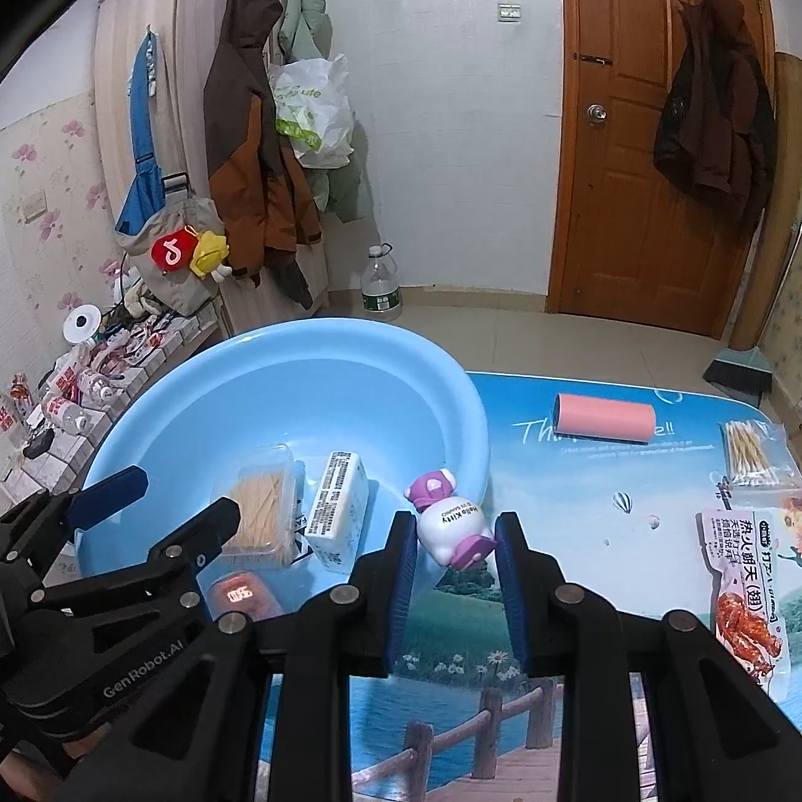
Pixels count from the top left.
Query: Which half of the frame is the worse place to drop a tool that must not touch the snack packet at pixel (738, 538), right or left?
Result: right
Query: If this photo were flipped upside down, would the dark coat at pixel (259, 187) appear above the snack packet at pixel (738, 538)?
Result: no
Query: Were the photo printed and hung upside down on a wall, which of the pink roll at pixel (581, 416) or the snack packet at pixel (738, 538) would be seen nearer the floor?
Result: the pink roll
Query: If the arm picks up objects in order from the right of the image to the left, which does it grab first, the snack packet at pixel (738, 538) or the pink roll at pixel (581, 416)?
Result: the snack packet
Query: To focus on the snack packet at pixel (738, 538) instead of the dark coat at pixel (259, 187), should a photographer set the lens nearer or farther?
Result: nearer
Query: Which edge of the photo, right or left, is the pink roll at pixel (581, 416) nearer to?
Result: right
